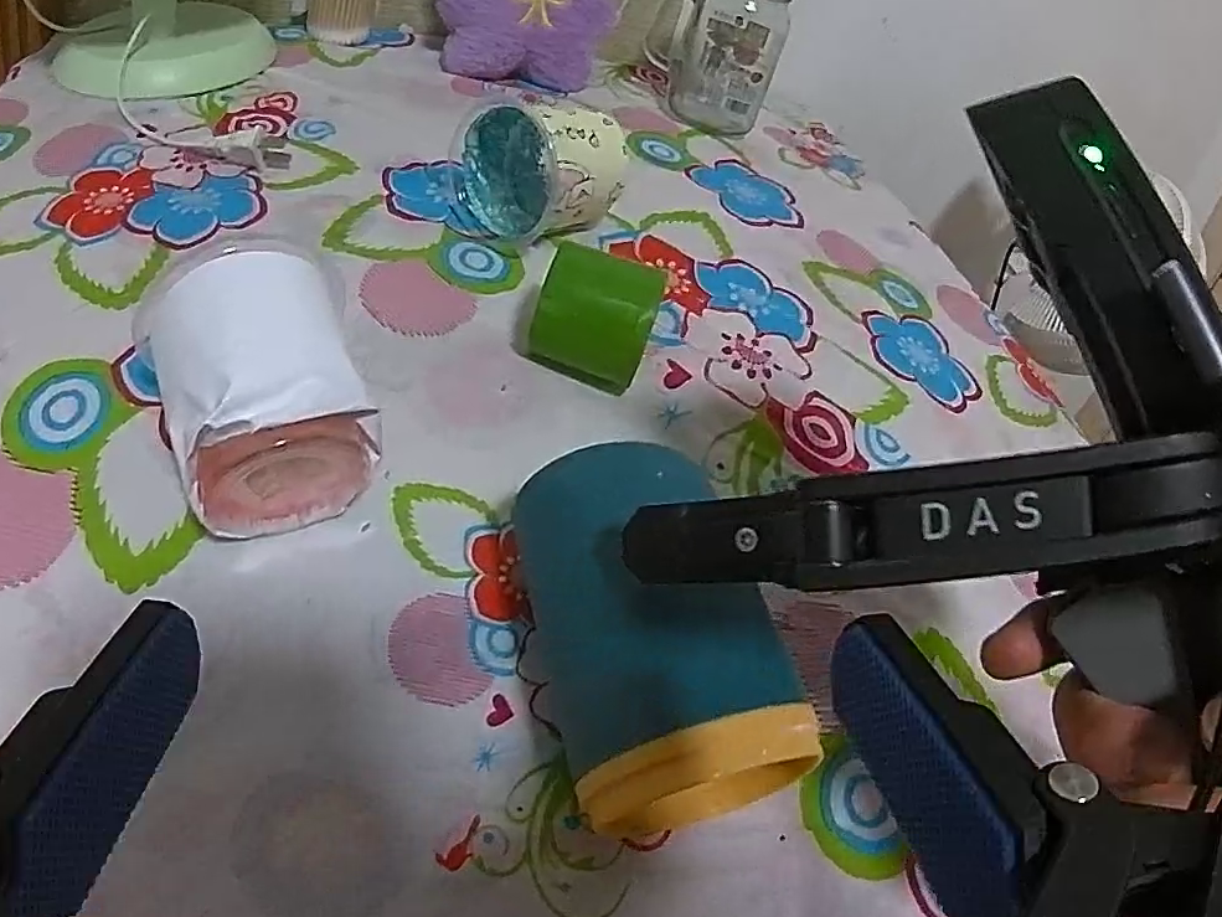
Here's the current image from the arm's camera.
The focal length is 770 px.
Operator: Would a 3 cm slot accommodate the green cup at (588,319) widthwise? True or false?
Robot: false
Operator: Compare the depth of the white paper-wrapped cup at (254,381) and the green cup at (588,319). Which is farther?
Robot: the green cup
Operator: Depth of the table at (304,876) from the viewer? Use centimeters.
Robot: 16.6 cm
Operator: In this image, which is closer: the cream printed cup at (546,170) or the teal cup at (658,622)?
Robot: the teal cup
Operator: I need the actual distance from the cream printed cup at (546,170) to the green cup at (588,319), not the on-screen one. Use centimeters.
Robot: 9.8 cm
